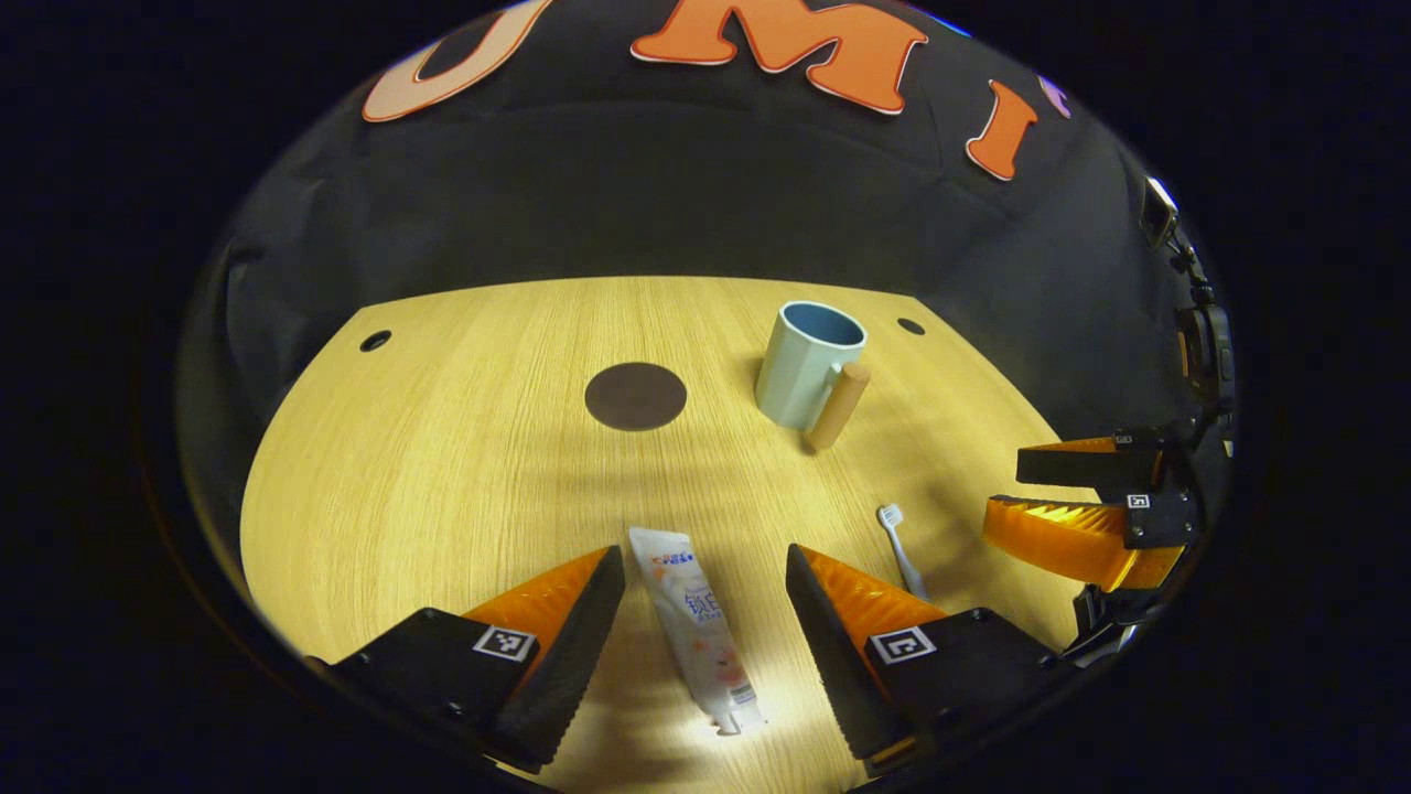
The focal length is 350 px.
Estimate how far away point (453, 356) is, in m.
0.321
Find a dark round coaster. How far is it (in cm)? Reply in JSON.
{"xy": [634, 395], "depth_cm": 31.1}
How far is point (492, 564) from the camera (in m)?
0.175
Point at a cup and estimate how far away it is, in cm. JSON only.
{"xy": [810, 384], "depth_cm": 26.3}
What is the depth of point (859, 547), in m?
0.221
